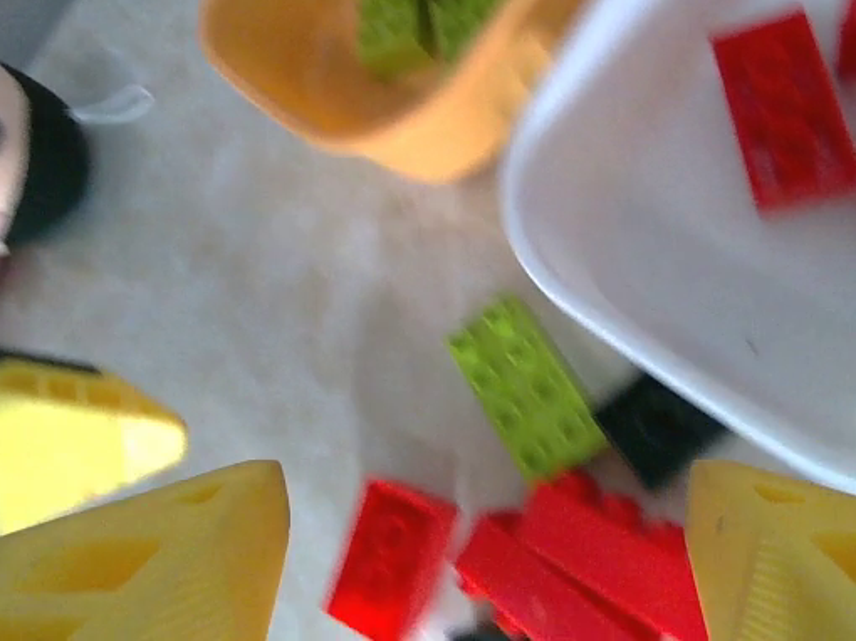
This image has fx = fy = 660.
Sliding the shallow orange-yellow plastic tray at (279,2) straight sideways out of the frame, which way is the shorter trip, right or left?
left

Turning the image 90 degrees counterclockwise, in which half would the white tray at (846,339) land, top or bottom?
top

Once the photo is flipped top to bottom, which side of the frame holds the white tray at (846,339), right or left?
right

